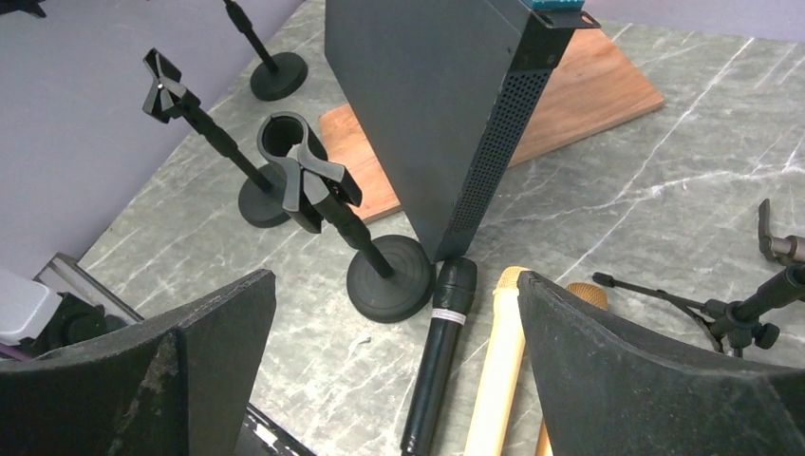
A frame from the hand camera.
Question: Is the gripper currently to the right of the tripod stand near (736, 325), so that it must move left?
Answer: no

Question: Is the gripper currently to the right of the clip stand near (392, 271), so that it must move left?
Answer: yes

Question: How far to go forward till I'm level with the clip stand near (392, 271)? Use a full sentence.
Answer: The gripper's remaining advance to be level with the clip stand near (392, 271) is 191 millimetres.

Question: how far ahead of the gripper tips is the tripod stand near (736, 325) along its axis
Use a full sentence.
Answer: For the fingertips to be even with the tripod stand near (736, 325), the arm must advance 70 millimetres.

